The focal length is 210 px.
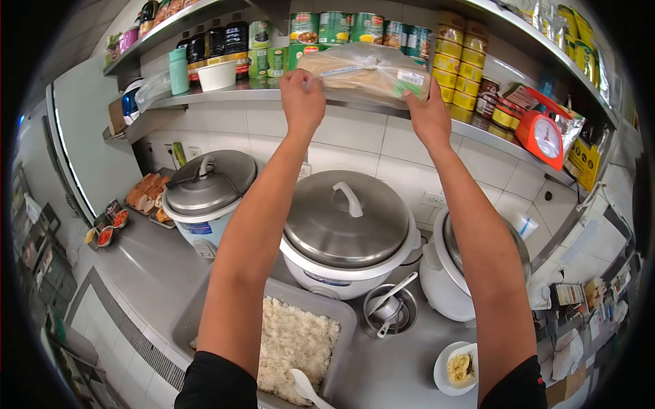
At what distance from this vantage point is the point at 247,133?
0.89m

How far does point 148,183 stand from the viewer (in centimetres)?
101.3

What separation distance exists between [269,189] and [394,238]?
0.45 metres

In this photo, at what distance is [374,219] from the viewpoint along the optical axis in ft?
1.98

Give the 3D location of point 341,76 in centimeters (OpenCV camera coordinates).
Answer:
(1.9, -23.3, 32.7)

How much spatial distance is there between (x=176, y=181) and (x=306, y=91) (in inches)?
24.47

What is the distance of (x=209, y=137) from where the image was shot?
3.182 ft

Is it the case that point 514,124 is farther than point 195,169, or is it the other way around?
point 195,169

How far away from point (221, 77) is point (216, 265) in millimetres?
586

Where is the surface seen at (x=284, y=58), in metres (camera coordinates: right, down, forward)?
(-0.157, -0.491, 0.564)

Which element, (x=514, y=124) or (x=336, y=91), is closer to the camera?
(x=336, y=91)

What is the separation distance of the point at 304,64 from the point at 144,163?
5.214 ft

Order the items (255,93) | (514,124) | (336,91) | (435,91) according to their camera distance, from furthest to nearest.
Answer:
1. (255,93)
2. (514,124)
3. (336,91)
4. (435,91)

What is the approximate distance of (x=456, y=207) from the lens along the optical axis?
0.838 ft

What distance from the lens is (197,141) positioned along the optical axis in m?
1.01

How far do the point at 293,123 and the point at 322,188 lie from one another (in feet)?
1.17

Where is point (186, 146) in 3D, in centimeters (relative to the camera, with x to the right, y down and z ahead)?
(-89.4, -36.1, 103.7)

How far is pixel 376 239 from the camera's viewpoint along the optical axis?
0.61 m

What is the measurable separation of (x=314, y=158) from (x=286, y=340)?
2.386ft

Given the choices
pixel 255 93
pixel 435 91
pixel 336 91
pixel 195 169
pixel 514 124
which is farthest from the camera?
pixel 255 93

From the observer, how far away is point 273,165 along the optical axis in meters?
0.29

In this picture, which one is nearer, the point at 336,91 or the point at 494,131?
the point at 336,91

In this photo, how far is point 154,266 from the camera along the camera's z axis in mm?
665
